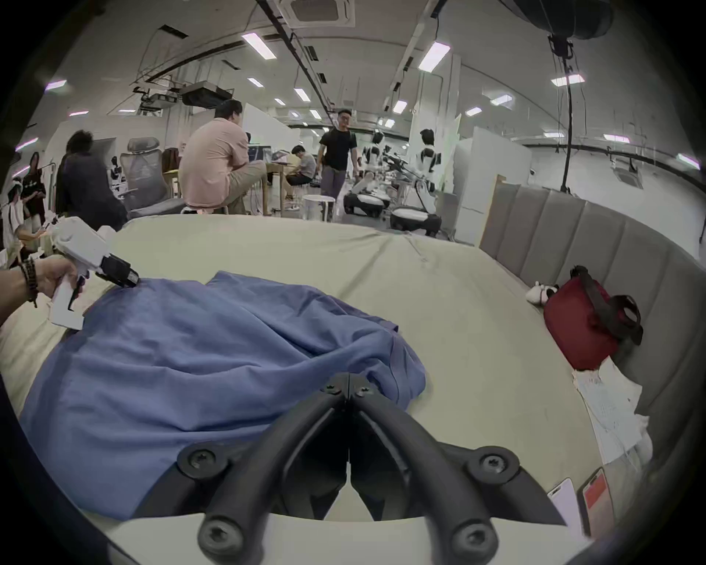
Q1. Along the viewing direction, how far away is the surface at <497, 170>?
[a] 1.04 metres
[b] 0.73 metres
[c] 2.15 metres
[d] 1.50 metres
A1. [c] 2.15 metres

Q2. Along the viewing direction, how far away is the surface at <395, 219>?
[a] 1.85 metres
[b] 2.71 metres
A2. [b] 2.71 metres

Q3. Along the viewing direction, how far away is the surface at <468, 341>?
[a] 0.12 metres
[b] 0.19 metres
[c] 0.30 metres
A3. [c] 0.30 metres

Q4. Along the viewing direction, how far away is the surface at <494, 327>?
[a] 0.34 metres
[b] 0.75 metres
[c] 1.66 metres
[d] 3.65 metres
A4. [a] 0.34 metres

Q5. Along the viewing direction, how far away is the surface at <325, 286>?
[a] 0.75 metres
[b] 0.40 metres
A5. [b] 0.40 metres

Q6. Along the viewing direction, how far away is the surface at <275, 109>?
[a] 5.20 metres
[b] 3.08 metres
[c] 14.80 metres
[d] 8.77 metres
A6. [a] 5.20 metres

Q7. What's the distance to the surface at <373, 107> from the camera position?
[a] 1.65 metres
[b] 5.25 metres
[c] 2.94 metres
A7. [b] 5.25 metres

